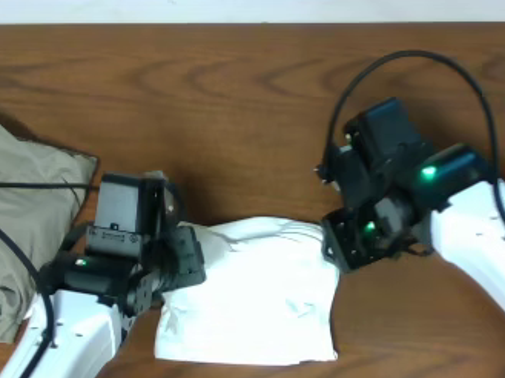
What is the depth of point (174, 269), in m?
0.73
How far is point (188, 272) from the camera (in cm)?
75.0
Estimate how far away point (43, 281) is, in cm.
56.6
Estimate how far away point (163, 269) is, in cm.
70.3
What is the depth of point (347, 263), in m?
0.73
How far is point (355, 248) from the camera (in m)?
0.74
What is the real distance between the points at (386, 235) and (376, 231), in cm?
1.1
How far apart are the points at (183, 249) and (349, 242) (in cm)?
17.6
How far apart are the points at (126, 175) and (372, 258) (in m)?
0.27
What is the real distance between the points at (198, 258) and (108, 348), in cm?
20.5
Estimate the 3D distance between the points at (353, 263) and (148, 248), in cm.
21.2
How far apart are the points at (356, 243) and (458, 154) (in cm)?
18.1
